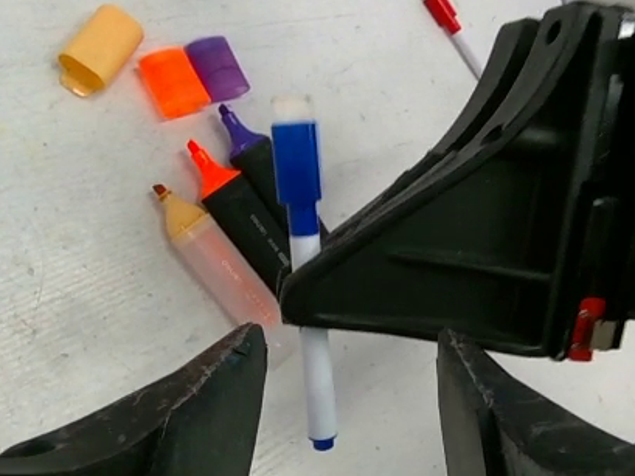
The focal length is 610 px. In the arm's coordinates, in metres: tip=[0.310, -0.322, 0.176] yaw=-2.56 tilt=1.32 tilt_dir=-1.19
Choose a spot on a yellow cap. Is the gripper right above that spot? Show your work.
Yellow cap: at (111, 34)
Where the gripper would land: (137, 411)
Offset right in the picture ≈ -0.045 m
Offset up in the picture ≈ 0.168 m
Picture right, in the arm's axes = (cos(yaw), sin(yaw)) = (cos(-2.56), sin(-2.56)) = (-0.836, -0.549)
Picture up, in the arm's axes = (-sin(yaw), cos(yaw)) = (0.549, -0.836)
Move = offset right × picture right + offset up × picture up = -0.045 × (-0.836, -0.549) + 0.168 × (0.549, -0.836) = (0.130, -0.116) m
Goal = tip + move = (0.310, -0.322) + (0.130, -0.116) = (0.440, -0.438) m
Distance to move = √(0.130² + (-0.116)²) = 0.174 m
Lined up (within 0.02 m)? 0.174 ≥ 0.02, so no
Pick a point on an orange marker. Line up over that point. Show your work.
Orange marker: at (204, 247)
Where the gripper would land: (137, 411)
Offset right in the picture ≈ 0.016 m
Offset up in the picture ≈ 0.079 m
Picture right, in the arm's axes = (cos(yaw), sin(yaw)) = (cos(-2.56), sin(-2.56)) = (-0.836, -0.549)
Picture up, in the arm's axes = (-sin(yaw), cos(yaw)) = (0.549, -0.836)
Move = offset right × picture right + offset up × picture up = 0.016 × (-0.836, -0.549) + 0.079 × (0.549, -0.836) = (0.030, -0.075) m
Goal = tip + move = (0.310, -0.322) + (0.030, -0.075) = (0.340, -0.397) m
Distance to move = √(0.030² + (-0.075)²) = 0.081 m
Lined up before the move (within 0.02 m)? 0.081 ≥ 0.02, so no
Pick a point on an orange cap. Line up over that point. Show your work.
Orange cap: at (176, 89)
Where the gripper would land: (137, 411)
Offset right in the picture ≈ -0.009 m, ignoring height (the point only appears right of the landing spot because of the viewpoint)
Offset up in the picture ≈ 0.157 m
Picture right, in the arm's axes = (cos(yaw), sin(yaw)) = (cos(-2.56), sin(-2.56)) = (-0.836, -0.549)
Picture up, in the arm's axes = (-sin(yaw), cos(yaw)) = (0.549, -0.836)
Move = offset right × picture right + offset up × picture up = -0.009 × (-0.836, -0.549) + 0.157 × (0.549, -0.836) = (0.094, -0.126) m
Goal = tip + move = (0.310, -0.322) + (0.094, -0.126) = (0.404, -0.448) m
Distance to move = √(0.094² + (-0.126)²) = 0.157 m
Lined up before the move (within 0.02 m)? 0.157 ≥ 0.02, so no
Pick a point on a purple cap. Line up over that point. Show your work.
Purple cap: at (211, 56)
Where the gripper would land: (137, 411)
Offset right in the picture ≈ 0.005 m
Offset up in the picture ≈ 0.183 m
Picture right, in the arm's axes = (cos(yaw), sin(yaw)) = (cos(-2.56), sin(-2.56)) = (-0.836, -0.549)
Picture up, in the arm's axes = (-sin(yaw), cos(yaw)) = (0.549, -0.836)
Move = offset right × picture right + offset up × picture up = 0.005 × (-0.836, -0.549) + 0.183 × (0.549, -0.836) = (0.096, -0.156) m
Goal = tip + move = (0.310, -0.322) + (0.096, -0.156) = (0.406, -0.478) m
Distance to move = √(0.096² + (-0.156)²) = 0.183 m
Lined up before the move (within 0.02 m)? 0.183 ≥ 0.02, so no
